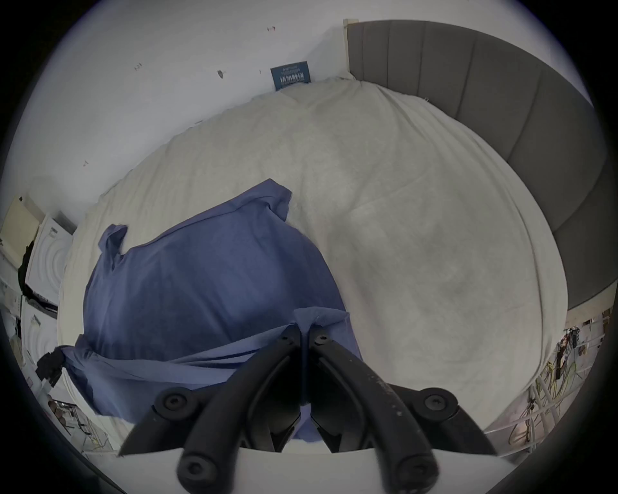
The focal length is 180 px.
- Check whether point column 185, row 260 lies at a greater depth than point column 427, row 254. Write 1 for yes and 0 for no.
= 1
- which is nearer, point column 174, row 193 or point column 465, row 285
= point column 465, row 285
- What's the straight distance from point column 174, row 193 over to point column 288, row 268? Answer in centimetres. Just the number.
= 32.8
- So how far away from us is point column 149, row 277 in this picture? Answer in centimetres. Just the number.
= 21.9
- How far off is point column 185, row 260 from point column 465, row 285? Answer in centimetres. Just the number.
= 36.8
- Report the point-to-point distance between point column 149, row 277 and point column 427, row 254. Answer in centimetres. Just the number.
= 40.2
